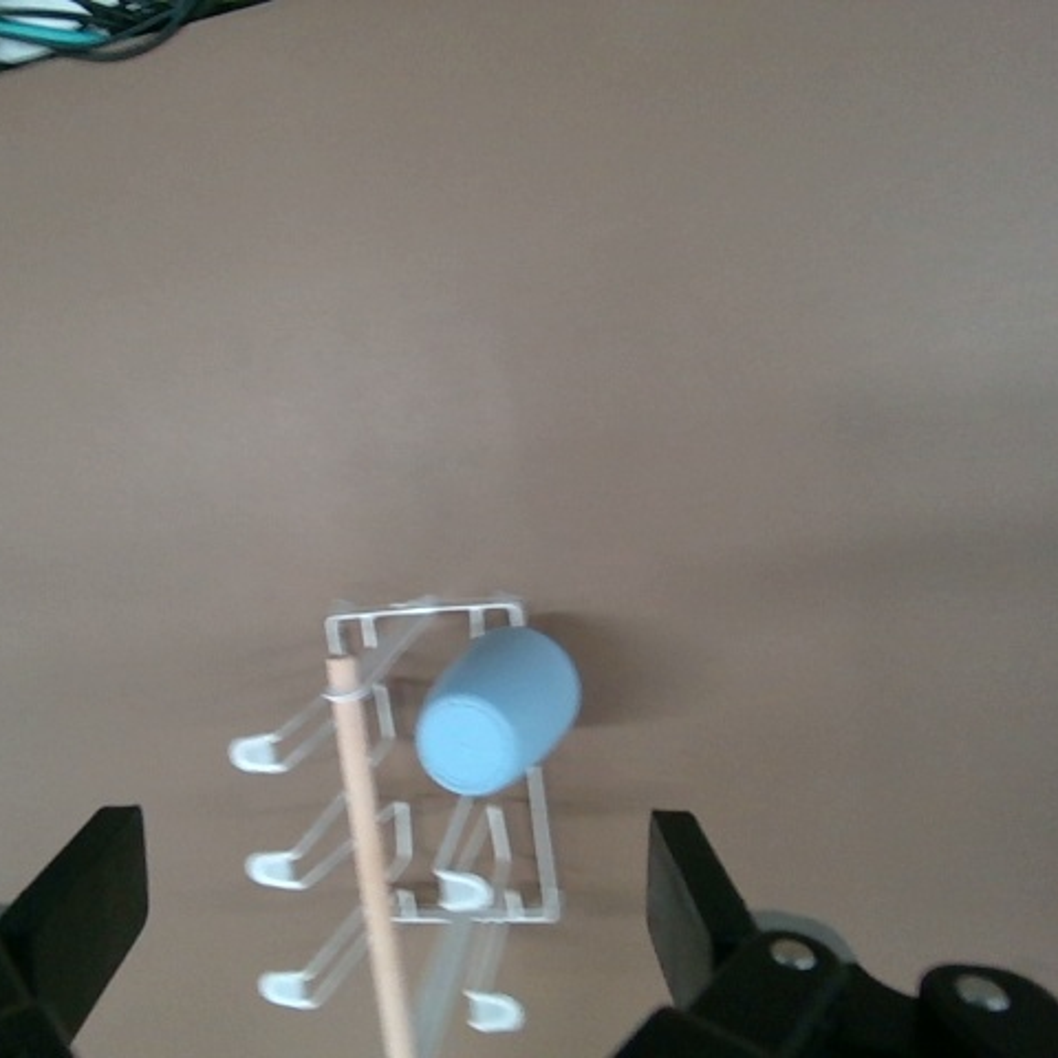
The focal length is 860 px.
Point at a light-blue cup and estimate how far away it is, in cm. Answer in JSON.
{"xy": [503, 704], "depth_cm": 42.5}
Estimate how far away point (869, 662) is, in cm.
53.3
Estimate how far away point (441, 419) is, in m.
0.567
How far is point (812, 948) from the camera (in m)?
0.105
